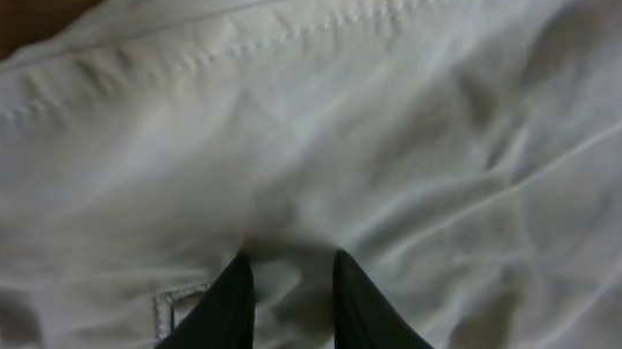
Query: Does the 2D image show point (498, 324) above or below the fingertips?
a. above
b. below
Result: b
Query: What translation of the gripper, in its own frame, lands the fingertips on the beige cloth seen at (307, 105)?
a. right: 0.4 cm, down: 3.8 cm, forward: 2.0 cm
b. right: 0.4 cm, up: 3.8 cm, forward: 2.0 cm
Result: b
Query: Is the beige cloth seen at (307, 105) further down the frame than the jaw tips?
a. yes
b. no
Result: b
